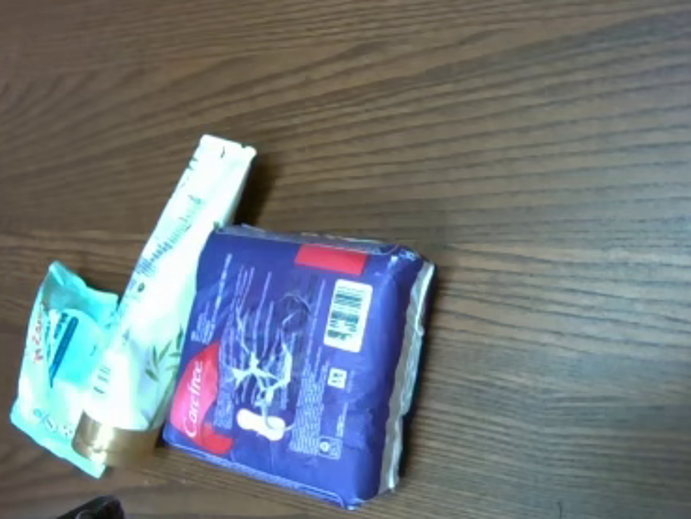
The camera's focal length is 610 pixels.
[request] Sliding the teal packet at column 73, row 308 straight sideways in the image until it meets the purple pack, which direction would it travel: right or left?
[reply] Right
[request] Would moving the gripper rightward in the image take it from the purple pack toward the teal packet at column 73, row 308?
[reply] No
